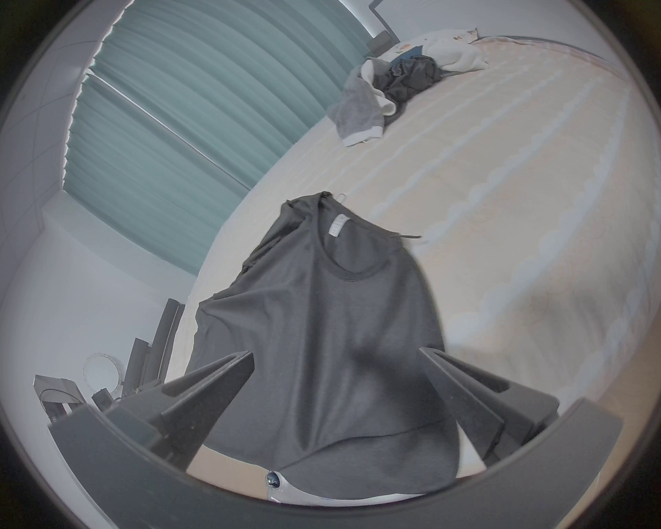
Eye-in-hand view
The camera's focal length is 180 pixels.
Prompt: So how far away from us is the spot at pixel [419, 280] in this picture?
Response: It's about 12.9 centimetres away.

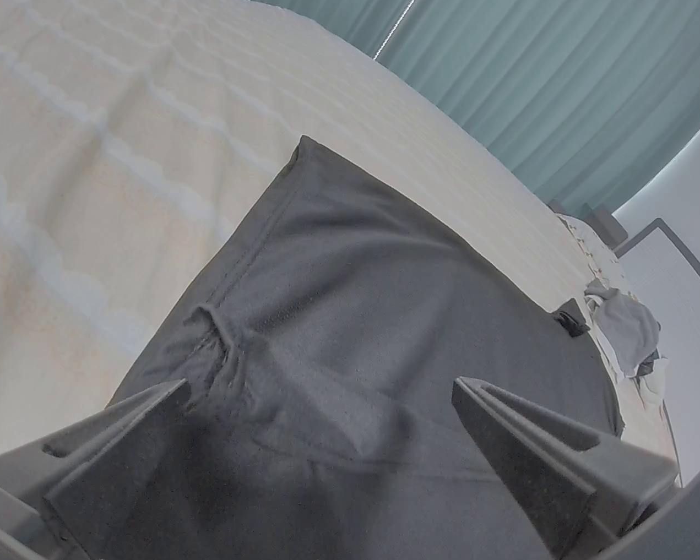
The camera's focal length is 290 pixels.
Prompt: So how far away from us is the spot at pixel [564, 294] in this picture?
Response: It's about 51.1 centimetres away.

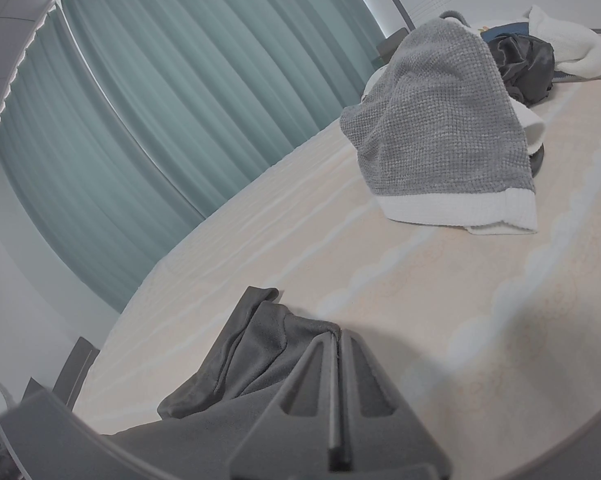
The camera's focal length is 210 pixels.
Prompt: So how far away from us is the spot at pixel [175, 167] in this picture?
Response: It's about 129.8 centimetres away.

